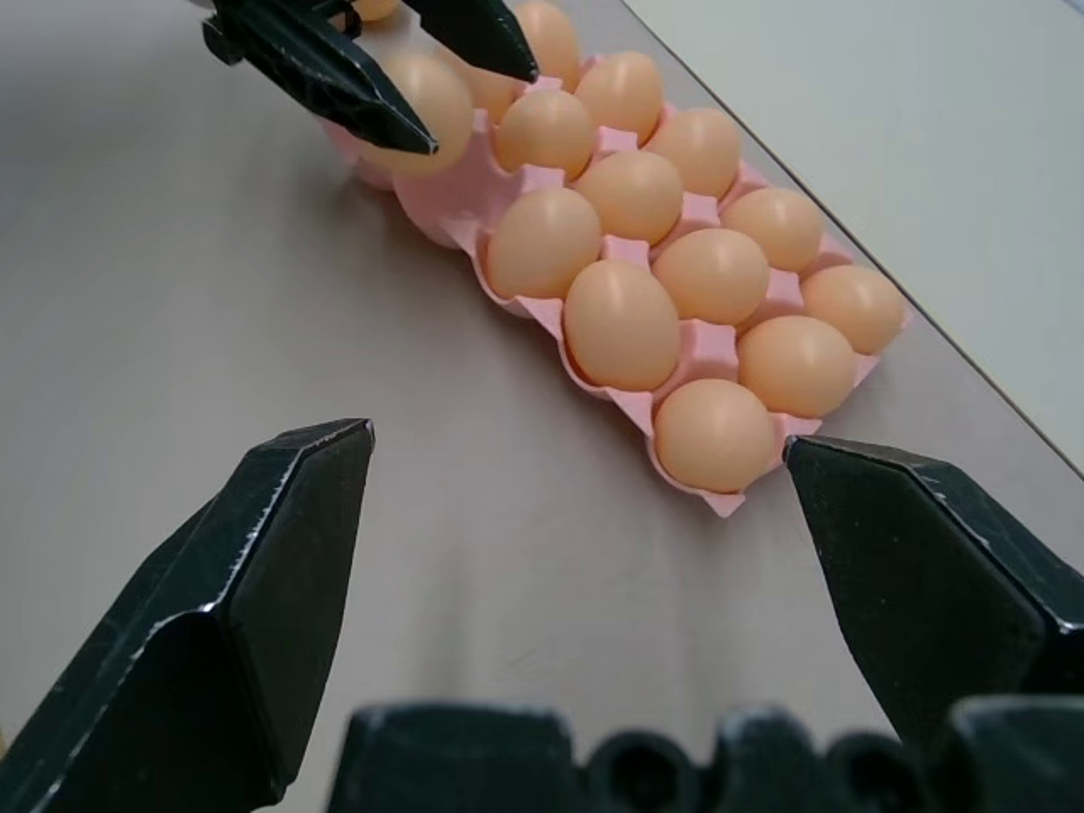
Width-wise, the egg at (622, 334) comes in at 39 millimetres.
